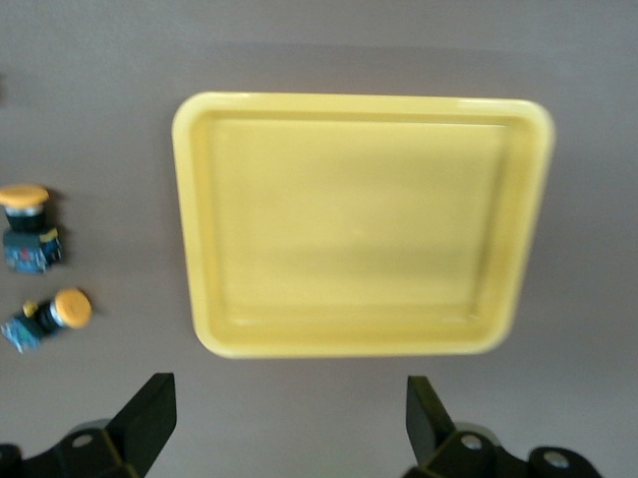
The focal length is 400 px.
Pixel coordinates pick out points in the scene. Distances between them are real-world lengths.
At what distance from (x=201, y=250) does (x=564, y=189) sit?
0.36 meters

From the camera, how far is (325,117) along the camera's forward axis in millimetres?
349

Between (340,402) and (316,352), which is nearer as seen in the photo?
(316,352)

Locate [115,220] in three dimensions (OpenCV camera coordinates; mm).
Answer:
(-198, -18, 382)

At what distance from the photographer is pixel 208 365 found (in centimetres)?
44.7

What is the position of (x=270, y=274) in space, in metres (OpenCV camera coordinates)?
(-0.051, 0.037, 0.409)

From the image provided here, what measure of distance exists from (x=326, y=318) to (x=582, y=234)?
28.6 centimetres

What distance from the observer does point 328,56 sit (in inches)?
13.30

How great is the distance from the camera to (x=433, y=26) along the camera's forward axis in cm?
33.3

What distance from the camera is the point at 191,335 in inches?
17.01

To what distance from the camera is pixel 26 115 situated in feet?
1.13

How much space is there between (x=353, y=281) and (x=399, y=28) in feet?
0.79

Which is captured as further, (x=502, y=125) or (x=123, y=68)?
(x=502, y=125)

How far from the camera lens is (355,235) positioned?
39.8 cm

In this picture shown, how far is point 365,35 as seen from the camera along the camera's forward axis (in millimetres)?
333

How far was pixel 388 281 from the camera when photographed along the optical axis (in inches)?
16.50

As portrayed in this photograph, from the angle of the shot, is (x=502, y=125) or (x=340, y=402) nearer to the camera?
(x=502, y=125)

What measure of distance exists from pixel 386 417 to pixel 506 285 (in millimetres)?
222

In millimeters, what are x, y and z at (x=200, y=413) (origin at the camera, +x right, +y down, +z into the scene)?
(-142, 211, 472)

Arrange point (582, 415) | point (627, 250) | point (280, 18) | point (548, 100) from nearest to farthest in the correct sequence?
1. point (280, 18)
2. point (548, 100)
3. point (627, 250)
4. point (582, 415)

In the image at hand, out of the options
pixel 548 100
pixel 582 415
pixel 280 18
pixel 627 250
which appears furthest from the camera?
pixel 582 415

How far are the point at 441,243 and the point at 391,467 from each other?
1.058ft

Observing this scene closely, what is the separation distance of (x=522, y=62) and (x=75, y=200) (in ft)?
1.41
